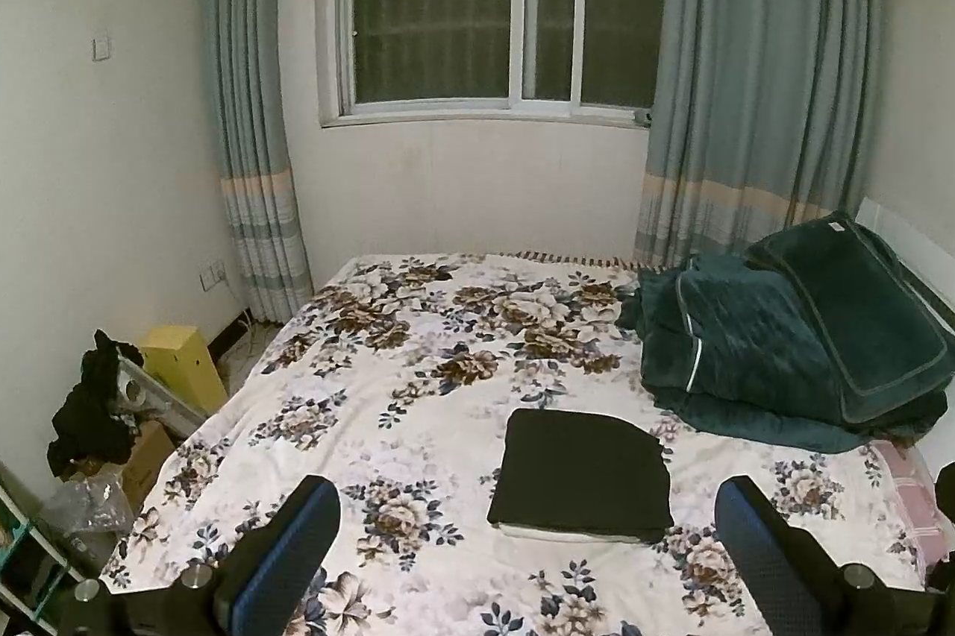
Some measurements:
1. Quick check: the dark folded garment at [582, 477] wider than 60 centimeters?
no
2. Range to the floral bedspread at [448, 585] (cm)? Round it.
64 centimeters
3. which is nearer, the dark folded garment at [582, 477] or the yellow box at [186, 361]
the dark folded garment
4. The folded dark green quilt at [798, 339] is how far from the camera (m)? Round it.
0.87 meters
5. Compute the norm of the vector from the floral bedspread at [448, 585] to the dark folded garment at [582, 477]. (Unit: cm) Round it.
30 centimeters
